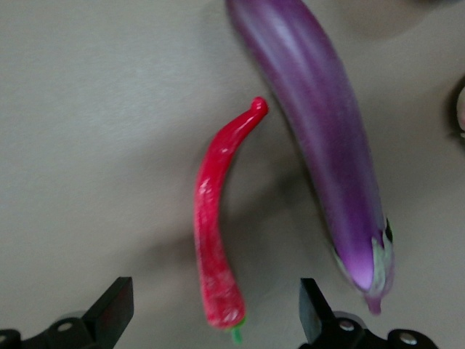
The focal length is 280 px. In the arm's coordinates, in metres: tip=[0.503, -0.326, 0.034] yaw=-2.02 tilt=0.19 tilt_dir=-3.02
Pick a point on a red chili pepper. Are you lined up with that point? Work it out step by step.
Red chili pepper: at (223, 302)
Going straight down, the gripper lands at: (215, 264)
Error right in the image ≈ 0.004 m
Error up in the image ≈ -0.027 m
Image right, in the arm's axes = (cos(yaw), sin(yaw)) = (cos(-2.02), sin(-2.02)) = (-0.434, -0.901)
Image up, in the arm's axes = (-sin(yaw), cos(yaw)) = (0.901, -0.434)
Move = error right × image right + error up × image up = 0.004 × (-0.434, -0.901) + (-0.027) × (0.901, -0.434) = (-0.026, 0.008) m
New position = tip + move = (0.503, -0.326) + (-0.026, 0.008) = (0.477, -0.318) m
Distance to move = √((-0.026)² + 0.008²) = 0.027 m
Lined up (within 0.02 m)? 0.027 ≥ 0.02, so no
